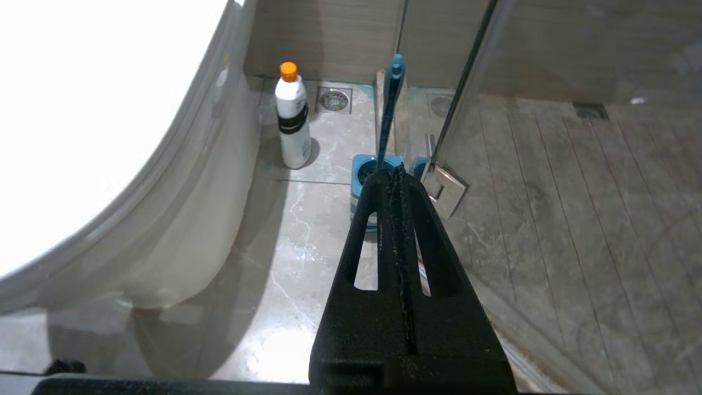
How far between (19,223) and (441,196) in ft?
1.62

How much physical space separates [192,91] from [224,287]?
445mm

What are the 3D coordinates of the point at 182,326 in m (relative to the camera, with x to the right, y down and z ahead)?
(-0.329, 0.251, 0.717)

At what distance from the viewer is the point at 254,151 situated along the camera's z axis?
931mm

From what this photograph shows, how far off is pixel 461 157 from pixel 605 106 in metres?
0.18

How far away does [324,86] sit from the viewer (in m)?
1.08

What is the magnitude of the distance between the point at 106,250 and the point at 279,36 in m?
0.76

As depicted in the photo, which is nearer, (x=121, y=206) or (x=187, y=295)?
(x=121, y=206)

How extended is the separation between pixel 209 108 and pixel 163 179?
5.16 inches

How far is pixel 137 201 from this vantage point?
0.40 meters

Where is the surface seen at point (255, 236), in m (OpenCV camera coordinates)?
(-0.213, 0.086, 0.819)

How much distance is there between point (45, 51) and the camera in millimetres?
439

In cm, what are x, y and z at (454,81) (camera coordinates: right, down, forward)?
(12.9, -14.3, 45.3)

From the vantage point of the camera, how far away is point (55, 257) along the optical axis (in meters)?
0.34

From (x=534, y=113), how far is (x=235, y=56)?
17.24 inches

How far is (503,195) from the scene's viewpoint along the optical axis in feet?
1.55

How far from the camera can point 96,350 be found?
0.69 m

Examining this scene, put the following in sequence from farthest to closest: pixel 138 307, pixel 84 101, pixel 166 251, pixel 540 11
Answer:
pixel 138 307
pixel 166 251
pixel 84 101
pixel 540 11

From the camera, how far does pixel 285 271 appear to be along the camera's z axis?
788 mm

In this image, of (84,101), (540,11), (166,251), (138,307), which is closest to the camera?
(540,11)

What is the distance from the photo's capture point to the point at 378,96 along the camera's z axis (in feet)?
3.37

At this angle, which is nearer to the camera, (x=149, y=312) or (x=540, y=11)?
(x=540, y=11)

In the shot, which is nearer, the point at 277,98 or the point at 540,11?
the point at 540,11
